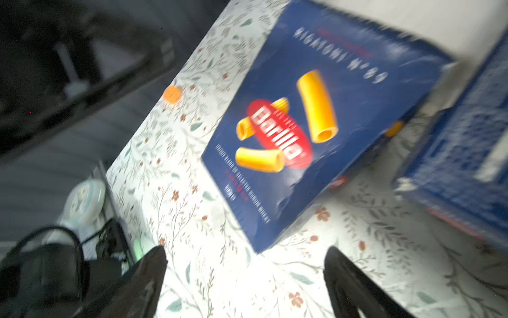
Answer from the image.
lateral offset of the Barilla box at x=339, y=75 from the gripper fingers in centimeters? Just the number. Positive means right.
6.9
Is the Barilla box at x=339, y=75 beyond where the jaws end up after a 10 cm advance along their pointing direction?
no
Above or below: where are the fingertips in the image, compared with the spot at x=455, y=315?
above
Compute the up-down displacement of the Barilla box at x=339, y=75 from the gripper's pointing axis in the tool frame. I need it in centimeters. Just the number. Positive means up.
7.9
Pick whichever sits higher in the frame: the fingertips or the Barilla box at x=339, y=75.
the Barilla box at x=339, y=75
